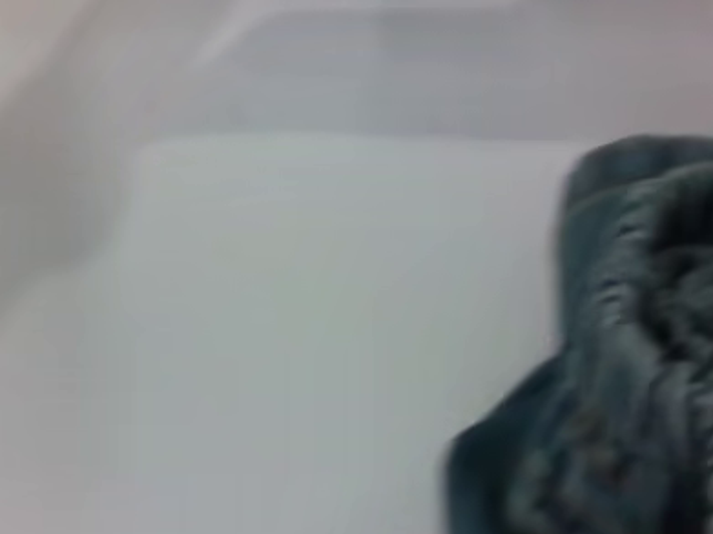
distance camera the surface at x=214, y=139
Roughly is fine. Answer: Around 14 in.
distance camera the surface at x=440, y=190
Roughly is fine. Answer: Around 13 in.
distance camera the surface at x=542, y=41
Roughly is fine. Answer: Around 14 in.
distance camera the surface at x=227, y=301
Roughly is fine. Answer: Around 13 in.
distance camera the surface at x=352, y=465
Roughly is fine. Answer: Around 11 in.
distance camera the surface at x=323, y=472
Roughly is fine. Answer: Around 11 in.
